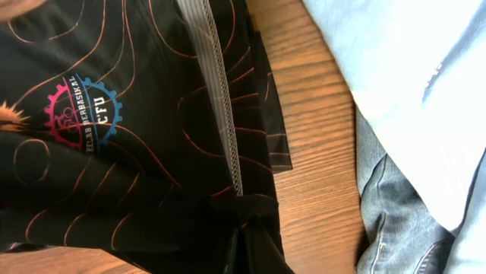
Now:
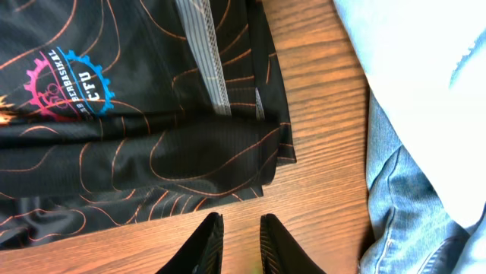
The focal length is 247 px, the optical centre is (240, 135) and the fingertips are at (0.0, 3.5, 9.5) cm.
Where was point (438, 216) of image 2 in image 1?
[424, 220]
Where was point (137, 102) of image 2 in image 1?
[140, 128]
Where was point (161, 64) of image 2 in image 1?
[169, 87]
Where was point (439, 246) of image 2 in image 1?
[429, 250]
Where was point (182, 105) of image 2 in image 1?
[186, 130]
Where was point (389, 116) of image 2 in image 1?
[375, 128]
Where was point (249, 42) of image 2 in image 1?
[252, 62]
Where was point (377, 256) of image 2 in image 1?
[371, 260]
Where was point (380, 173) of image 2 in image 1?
[369, 180]
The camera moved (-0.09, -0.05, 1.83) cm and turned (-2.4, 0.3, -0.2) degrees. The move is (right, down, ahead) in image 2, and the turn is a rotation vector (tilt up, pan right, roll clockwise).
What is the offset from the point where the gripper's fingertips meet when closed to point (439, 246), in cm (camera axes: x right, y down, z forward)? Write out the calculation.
Same point in image 1: (429, 250)
Lens distortion: small
With the camera's turn undone = (429, 250) rotated by (2.4, -0.3, 0.2) degrees = (423, 238)
Parallax in x = 423 - 439 = -16 px
Pixels from centre = 423 - 240 = 183 px
Depth = (focal length * move right - pixels from centre * move ahead) / parallax = (247 * (-0.09) - 183 * 1.83) / (-16) = (-22.23 - 334.89) / (-16) = -357.12 / (-16) = 22.3 cm
Right of the camera ≈ 18.1 cm
Down from the camera ≈ 10.1 cm
From the fingertips = (right, down, depth) - fingertips = (18.1, 10.1, 22.3) - (0.0, 3.5, 9.5) = (18.1, 6.6, 12.8) cm
Is that point where the fingertips would close? no
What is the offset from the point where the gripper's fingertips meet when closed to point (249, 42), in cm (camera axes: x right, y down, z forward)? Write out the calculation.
Same point in image 1: (252, 62)
Lens distortion: small
With the camera's turn undone = (252, 62) rotated by (2.4, -0.3, 0.2) degrees = (251, 51)
Parallax in y = 51 - 42 = 9 px, too small to triangulate
Estimated depth ≈ 12.5 cm
Right of the camera = (x - centre x) * depth / focal length = (249 - 240) * 12.5 / 247 = 0.5 cm
Down from the camera = (y - centre y) * depth / focal length = (42 - 135) * 12.5 / 247 = -4.7 cm
From the fingertips = (right, down, depth) - fingertips = (0.5, -4.7, 12.5) - (0.0, 3.5, 9.5) = (0.5, -8.2, 3.0) cm
Is that point where the fingertips would close? no
